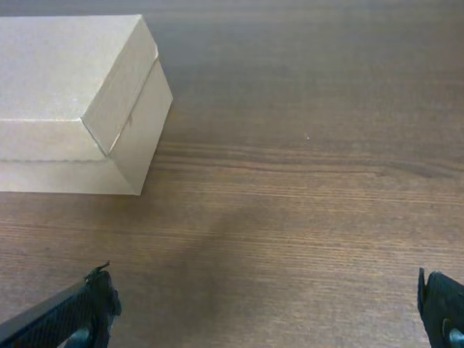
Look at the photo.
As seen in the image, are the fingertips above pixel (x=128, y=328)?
yes
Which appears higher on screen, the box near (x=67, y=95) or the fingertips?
the box near (x=67, y=95)
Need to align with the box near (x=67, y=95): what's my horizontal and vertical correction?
left 5.6in, up 1.2in
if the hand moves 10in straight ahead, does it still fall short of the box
no
